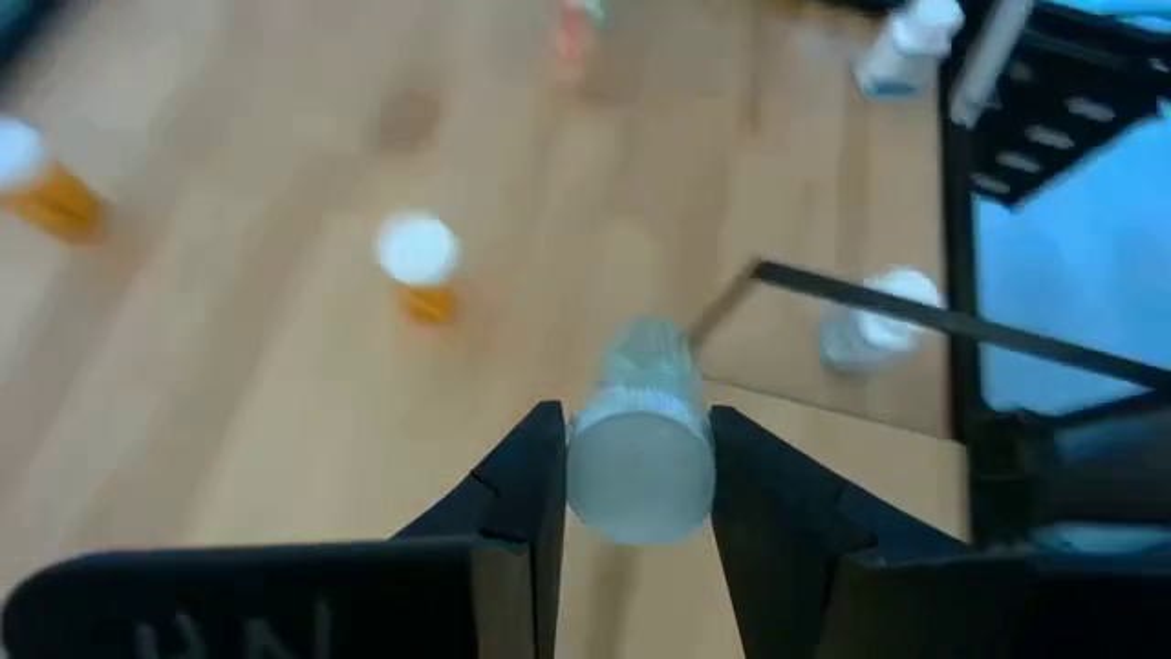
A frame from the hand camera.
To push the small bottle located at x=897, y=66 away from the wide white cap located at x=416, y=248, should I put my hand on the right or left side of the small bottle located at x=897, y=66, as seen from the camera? left
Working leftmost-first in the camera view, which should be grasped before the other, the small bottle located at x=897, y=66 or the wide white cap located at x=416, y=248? the wide white cap
